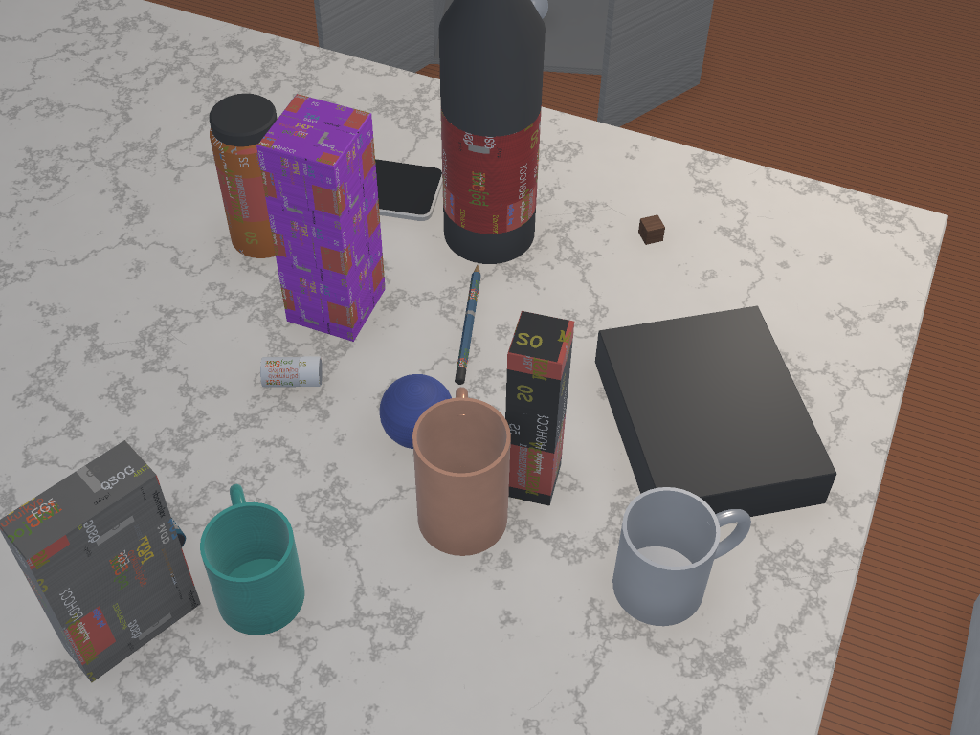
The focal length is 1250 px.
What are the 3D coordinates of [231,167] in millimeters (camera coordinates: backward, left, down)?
(-1091, 226, -175)

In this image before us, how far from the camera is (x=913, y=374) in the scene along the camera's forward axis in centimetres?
193.9

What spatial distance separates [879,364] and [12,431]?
0.751 m

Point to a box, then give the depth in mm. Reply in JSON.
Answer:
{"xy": [103, 559], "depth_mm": 831}

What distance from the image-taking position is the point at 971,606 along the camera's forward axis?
5.523 ft

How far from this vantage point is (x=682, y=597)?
0.913 metres

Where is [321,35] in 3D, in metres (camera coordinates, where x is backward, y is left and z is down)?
(-2.158, 0.291, -0.572)

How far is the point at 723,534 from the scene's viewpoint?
996 mm

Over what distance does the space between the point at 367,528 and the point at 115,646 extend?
209 mm

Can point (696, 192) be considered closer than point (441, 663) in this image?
No

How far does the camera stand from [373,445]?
3.437ft

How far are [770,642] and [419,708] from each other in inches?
10.48

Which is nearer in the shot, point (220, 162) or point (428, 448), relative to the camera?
point (428, 448)

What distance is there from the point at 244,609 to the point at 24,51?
78.6cm

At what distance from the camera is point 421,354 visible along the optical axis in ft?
3.645

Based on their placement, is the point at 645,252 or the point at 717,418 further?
the point at 645,252

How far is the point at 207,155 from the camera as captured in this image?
1.277m

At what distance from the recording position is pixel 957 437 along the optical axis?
1.862 meters
